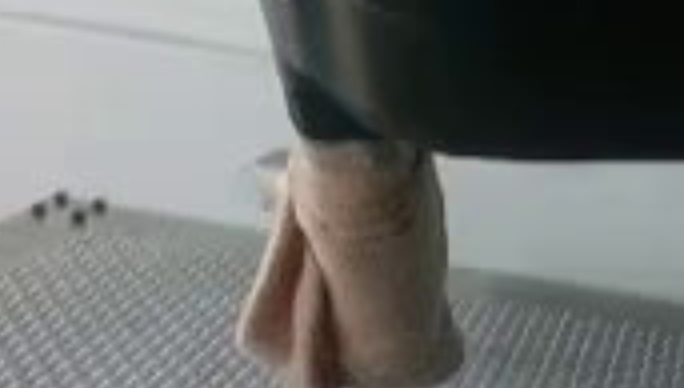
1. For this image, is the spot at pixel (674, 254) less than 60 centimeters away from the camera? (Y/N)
N.
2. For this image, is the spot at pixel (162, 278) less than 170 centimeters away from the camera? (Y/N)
Y.
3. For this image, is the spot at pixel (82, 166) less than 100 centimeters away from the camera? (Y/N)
N.
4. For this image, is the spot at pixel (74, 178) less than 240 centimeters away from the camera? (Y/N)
Y.
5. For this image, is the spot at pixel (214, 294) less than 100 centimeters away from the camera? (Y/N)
Y.
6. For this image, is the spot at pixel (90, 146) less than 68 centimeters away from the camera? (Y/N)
N.
